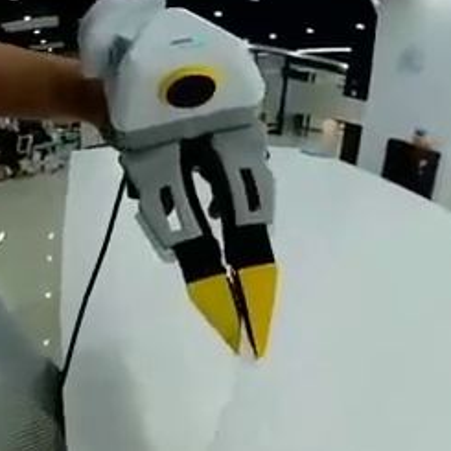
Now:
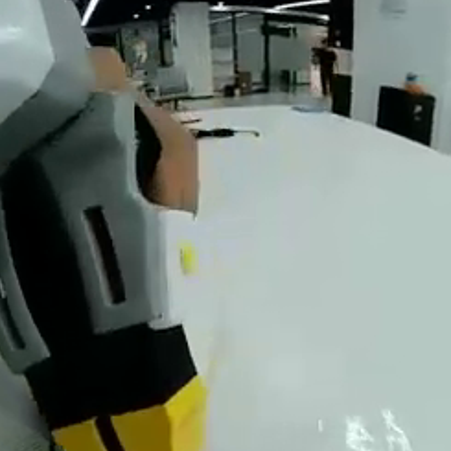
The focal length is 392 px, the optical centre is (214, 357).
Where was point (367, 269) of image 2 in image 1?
[354, 297]
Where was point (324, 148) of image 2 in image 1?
[330, 191]
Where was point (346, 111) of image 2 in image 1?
[353, 159]
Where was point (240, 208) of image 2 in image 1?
hidden
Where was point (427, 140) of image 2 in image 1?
[429, 194]
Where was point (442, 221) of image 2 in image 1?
[430, 264]
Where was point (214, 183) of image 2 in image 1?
hidden
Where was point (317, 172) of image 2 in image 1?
[318, 210]
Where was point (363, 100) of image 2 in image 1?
[371, 150]
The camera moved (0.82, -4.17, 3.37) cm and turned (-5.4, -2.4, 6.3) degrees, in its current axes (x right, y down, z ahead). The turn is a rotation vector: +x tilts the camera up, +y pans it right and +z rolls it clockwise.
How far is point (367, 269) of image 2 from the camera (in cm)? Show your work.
In image 1: (354, 297)
Lens distortion: too large to triangulate
Estimated depth ≈ 46.7 cm
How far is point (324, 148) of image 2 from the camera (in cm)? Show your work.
In image 1: (330, 191)
Lens distortion: too large to triangulate
Estimated depth ≈ 93.0 cm
